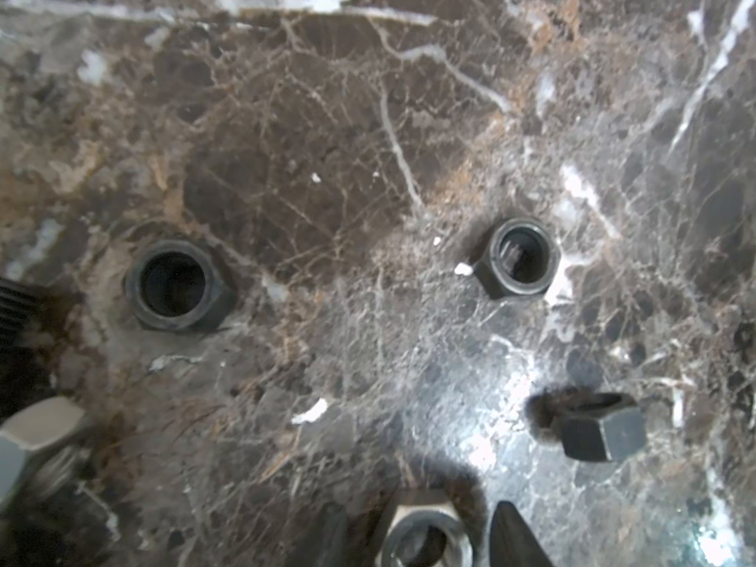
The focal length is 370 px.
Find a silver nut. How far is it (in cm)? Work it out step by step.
Location: (423, 561)
Endpoints: (376, 552), (472, 551)
Size in pixels = √((472 - 376)² + (552 - 551)²) = 96 px
Physical size ≈ 2.4 cm
Depth = focal length × physical size / size in pixels = 370 × 2.4 / 96 = 9.2 cm
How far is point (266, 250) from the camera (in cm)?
10.2
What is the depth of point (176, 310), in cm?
9.4
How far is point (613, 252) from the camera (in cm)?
11.9
